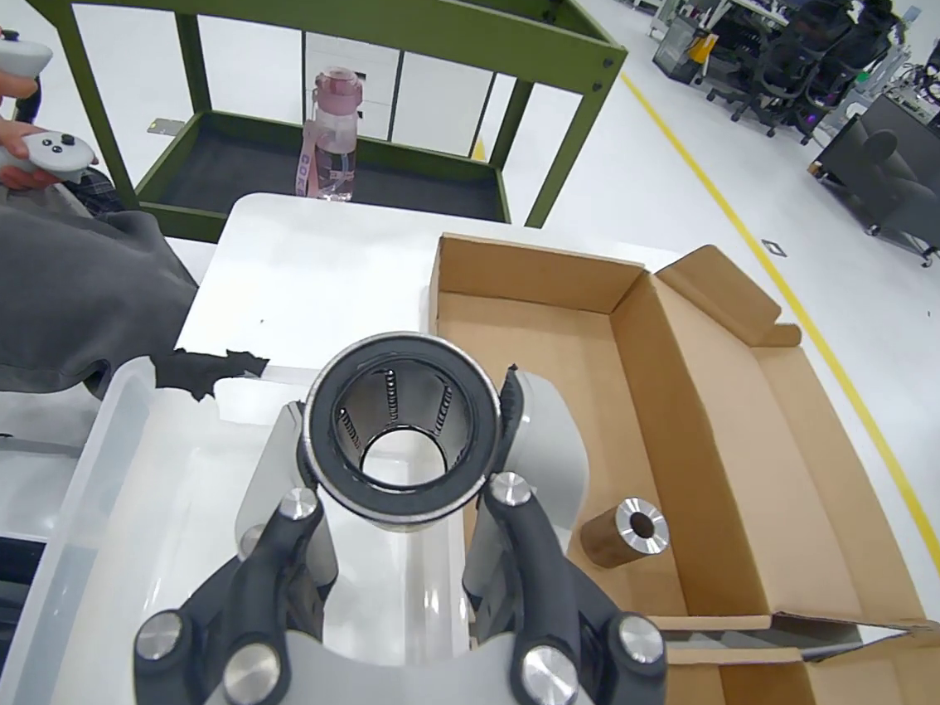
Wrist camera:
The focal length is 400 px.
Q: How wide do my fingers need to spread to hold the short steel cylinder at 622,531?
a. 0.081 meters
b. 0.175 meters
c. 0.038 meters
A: c
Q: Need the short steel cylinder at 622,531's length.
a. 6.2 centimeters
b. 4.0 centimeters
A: a
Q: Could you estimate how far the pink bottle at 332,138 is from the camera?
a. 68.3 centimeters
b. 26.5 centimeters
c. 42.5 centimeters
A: a
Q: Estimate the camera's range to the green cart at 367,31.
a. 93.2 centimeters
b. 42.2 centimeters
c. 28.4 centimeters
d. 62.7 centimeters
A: b
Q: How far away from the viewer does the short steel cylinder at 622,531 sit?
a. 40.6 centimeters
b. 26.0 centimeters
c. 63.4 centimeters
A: b
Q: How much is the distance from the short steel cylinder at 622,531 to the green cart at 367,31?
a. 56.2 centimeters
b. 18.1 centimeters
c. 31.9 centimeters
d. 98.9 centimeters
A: a
